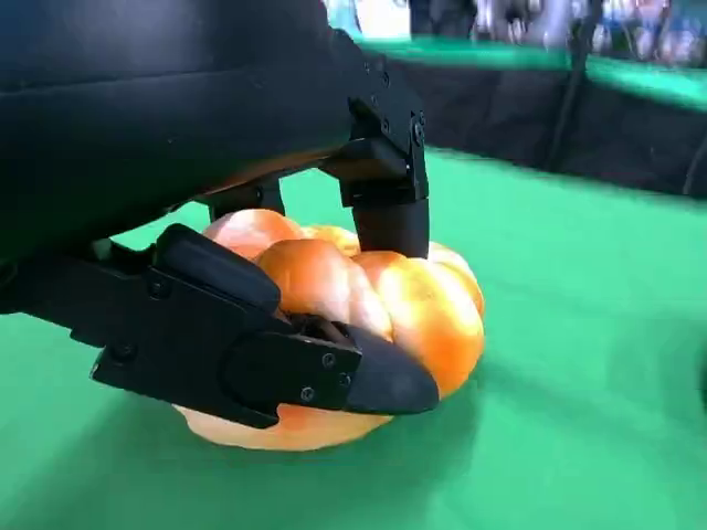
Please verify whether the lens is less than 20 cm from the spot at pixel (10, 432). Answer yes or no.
Yes
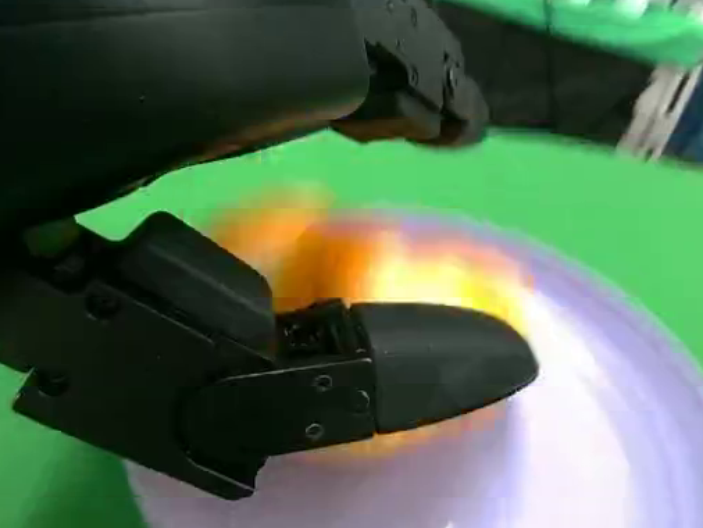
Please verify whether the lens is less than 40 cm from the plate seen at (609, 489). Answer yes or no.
Yes
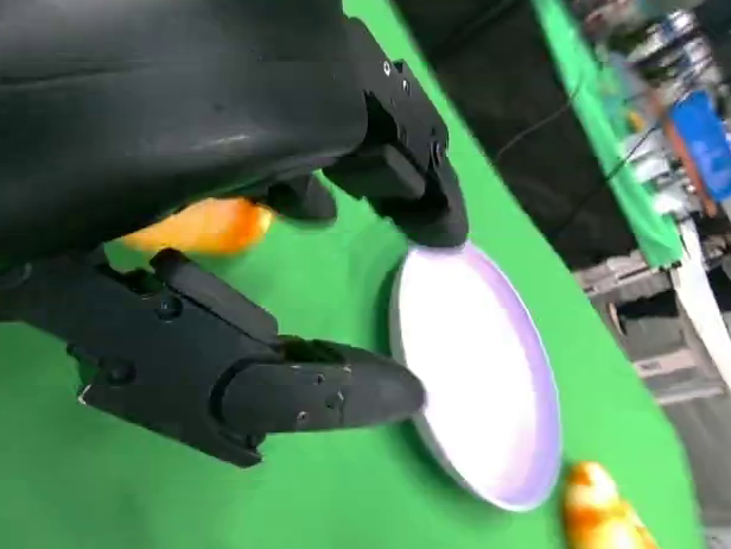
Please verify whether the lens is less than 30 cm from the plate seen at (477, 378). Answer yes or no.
No
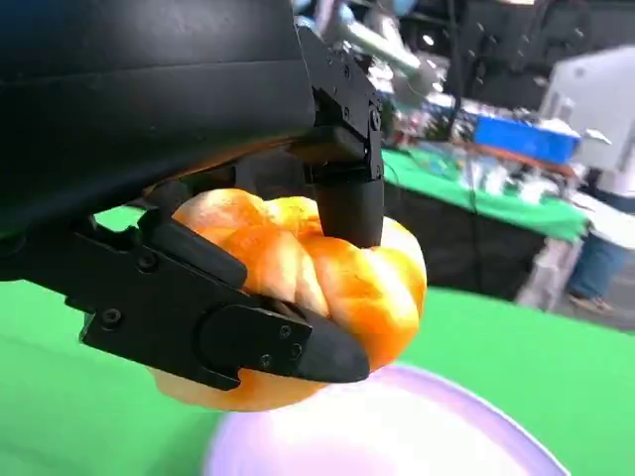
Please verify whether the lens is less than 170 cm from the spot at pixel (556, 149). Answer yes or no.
Yes
